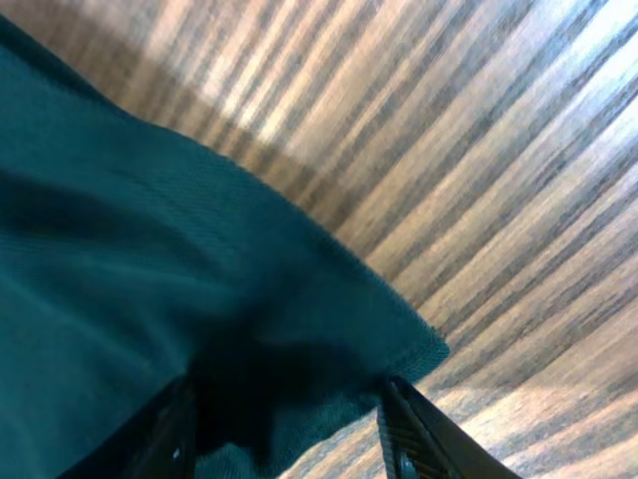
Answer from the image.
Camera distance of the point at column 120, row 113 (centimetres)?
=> About 8.1 cm.
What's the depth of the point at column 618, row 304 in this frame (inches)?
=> About 3.6 in.
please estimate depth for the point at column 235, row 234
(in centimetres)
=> It's 8.8 cm away.
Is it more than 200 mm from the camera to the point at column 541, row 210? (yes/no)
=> No
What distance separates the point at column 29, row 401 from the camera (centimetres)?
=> I'd estimate 11.3 cm.
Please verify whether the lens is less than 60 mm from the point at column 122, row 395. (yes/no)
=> No
